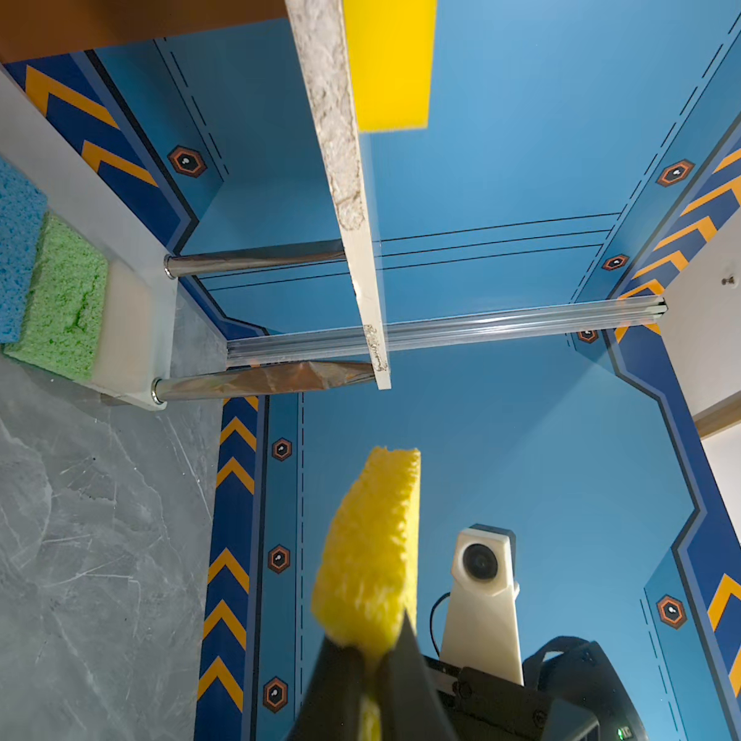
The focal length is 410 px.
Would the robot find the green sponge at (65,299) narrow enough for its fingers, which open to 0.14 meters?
Yes.
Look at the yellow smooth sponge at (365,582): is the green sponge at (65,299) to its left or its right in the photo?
Left.
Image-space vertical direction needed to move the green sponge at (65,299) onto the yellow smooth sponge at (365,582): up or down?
Down.
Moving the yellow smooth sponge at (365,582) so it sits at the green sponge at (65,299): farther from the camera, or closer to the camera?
Farther.
